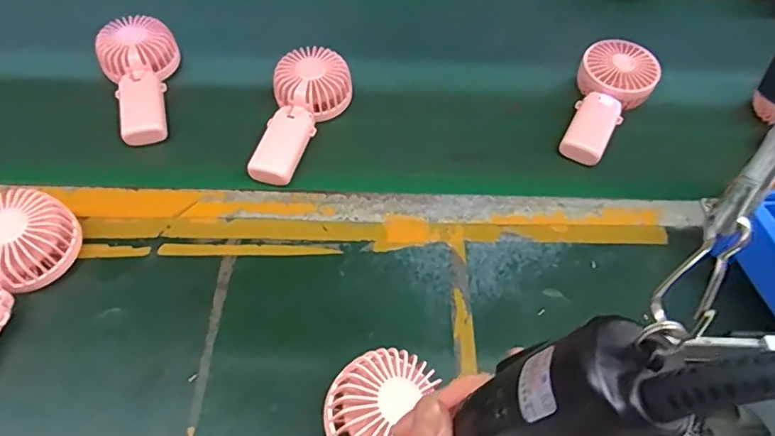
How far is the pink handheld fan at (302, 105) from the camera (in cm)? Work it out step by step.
Opposite edges: (322, 46), (282, 186)
Physical size ≈ 15.9 cm
Apparent size = √((322 − 282)² + (186 − 46)²) = 146 px
Focal length ≈ 530 px
Depth = focal length × physical size ÷ apparent size = 530 × 15.9 ÷ 146 = 57.7 cm
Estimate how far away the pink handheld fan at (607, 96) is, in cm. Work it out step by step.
Opposite edges: (640, 45), (559, 152)
Physical size ≈ 15.7 cm
Apparent size = √((640 − 559)² + (152 − 45)²) = 134 px
Depth = focal length × physical size ÷ apparent size = 530 × 15.7 ÷ 134 = 62.1 cm
